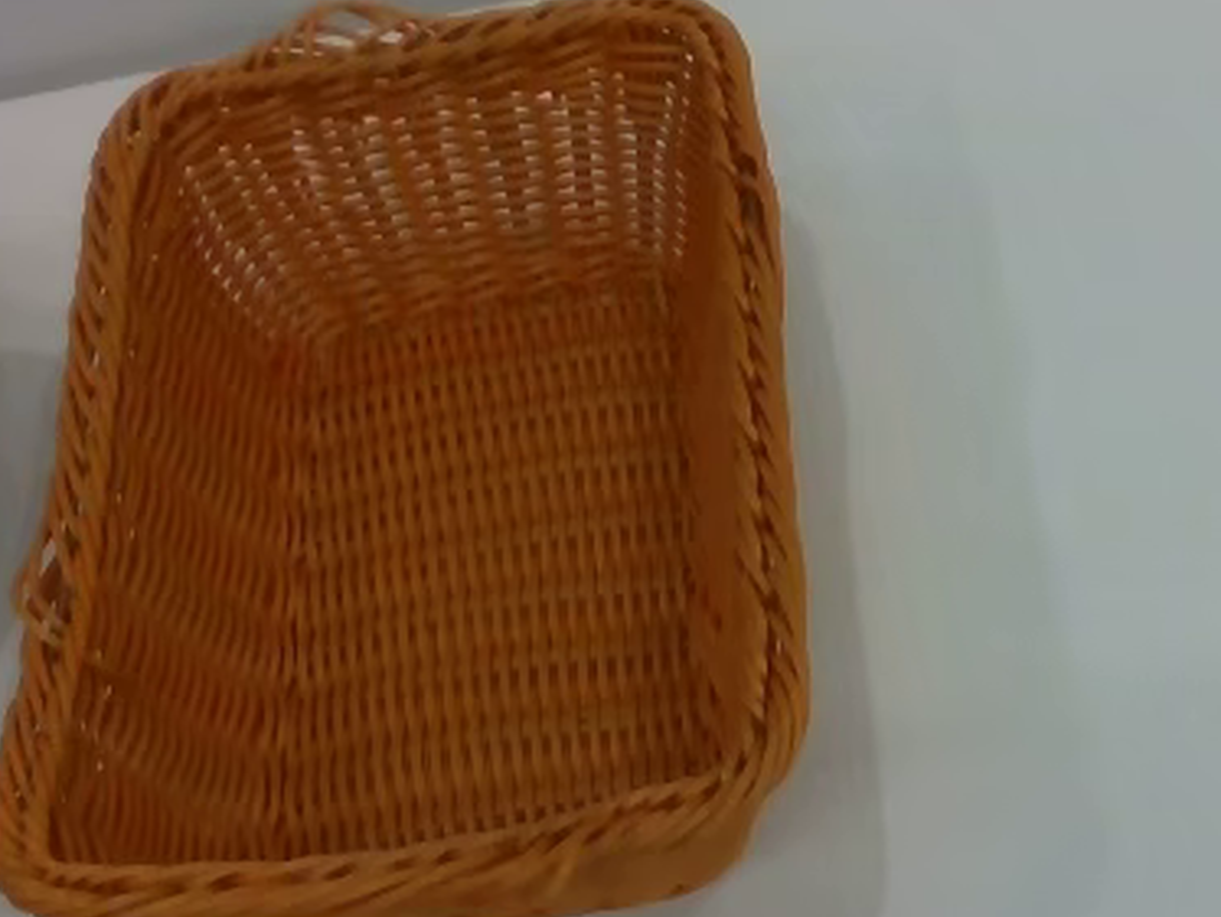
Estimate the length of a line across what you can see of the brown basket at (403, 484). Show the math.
True size ≈ 19.7 cm
Opposite edges: (51, 495), (791, 463)
Apparent size = √((791 - 51)² + (495 - 463)²) = 741 px
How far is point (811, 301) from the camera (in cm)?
63.5
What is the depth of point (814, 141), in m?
0.67
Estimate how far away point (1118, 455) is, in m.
0.59
